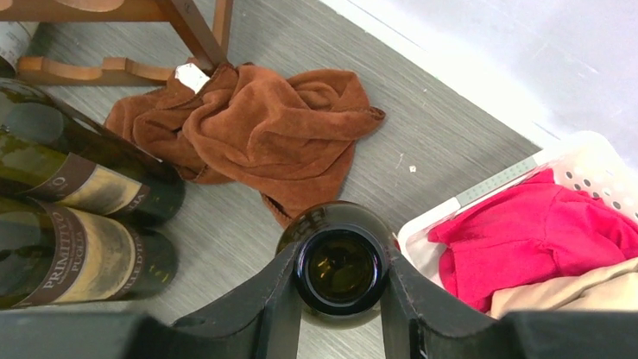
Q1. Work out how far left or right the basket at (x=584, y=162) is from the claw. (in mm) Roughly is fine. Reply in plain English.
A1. Around 223 mm right.

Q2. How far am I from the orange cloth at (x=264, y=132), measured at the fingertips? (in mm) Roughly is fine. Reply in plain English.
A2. The fingertips are 253 mm from the orange cloth at (x=264, y=132).

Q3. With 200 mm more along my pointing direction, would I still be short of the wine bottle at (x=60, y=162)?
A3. Nope

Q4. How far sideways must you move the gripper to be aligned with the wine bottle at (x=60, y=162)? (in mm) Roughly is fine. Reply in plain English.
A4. About 187 mm left.

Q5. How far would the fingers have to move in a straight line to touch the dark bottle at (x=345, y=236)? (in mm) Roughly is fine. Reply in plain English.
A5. Approximately 23 mm.

